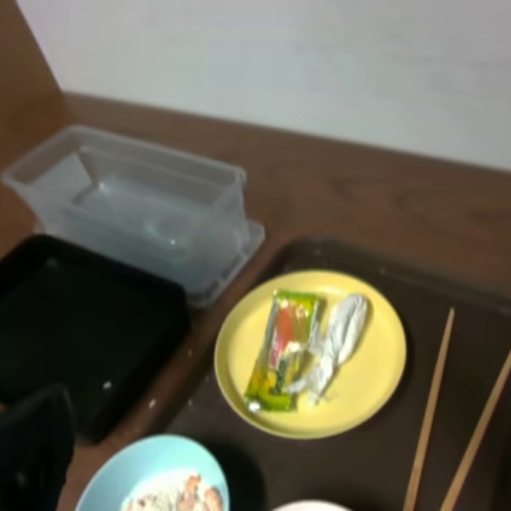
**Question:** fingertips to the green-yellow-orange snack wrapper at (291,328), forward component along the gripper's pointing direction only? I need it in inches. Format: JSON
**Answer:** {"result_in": 12.9}

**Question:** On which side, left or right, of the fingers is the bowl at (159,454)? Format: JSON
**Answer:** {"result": "left"}

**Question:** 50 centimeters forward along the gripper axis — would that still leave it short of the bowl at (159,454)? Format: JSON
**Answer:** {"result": false}

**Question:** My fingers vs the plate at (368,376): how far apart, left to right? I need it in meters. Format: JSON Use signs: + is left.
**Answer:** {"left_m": -0.069}

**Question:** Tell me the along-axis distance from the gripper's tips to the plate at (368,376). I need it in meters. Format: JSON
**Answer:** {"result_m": 0.273}

